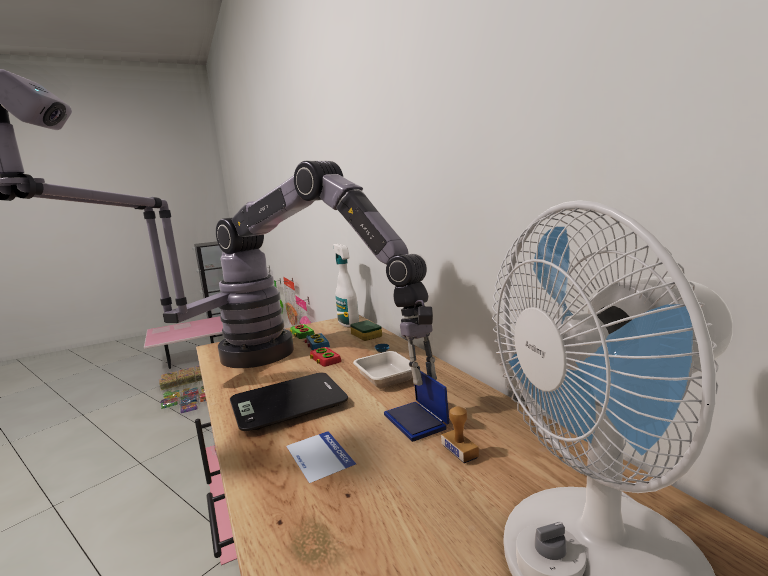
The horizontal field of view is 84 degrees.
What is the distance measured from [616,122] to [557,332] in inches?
14.64

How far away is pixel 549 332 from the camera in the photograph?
0.378 m

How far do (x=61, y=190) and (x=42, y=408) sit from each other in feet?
9.591

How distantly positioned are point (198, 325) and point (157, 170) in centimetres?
173.5

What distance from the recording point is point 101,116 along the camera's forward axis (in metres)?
3.909

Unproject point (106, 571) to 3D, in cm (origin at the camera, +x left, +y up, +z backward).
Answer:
(97.7, -99.8, -149.6)

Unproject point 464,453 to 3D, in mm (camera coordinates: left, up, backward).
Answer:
(-124, -256, -657)

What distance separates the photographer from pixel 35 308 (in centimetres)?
391.9

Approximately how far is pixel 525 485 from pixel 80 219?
15.148 ft

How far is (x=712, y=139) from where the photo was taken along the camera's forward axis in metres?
0.478

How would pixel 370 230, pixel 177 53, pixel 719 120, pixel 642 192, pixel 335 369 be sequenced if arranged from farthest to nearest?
1. pixel 177 53
2. pixel 335 369
3. pixel 370 230
4. pixel 642 192
5. pixel 719 120

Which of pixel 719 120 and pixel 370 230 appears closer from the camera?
pixel 719 120

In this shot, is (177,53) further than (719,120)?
Yes

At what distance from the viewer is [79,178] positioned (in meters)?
3.910

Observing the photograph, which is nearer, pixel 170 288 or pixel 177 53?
pixel 177 53

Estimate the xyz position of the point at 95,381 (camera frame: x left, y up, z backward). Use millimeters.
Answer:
(2192, -710, -3228)

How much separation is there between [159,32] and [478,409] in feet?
12.874

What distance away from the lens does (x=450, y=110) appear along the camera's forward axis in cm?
88.9

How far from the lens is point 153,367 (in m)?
3.425

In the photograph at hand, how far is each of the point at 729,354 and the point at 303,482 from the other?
1.939ft

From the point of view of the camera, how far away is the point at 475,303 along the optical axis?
920 mm

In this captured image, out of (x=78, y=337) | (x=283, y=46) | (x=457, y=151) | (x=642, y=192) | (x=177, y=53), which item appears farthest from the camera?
(x=78, y=337)

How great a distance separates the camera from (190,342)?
3993 mm
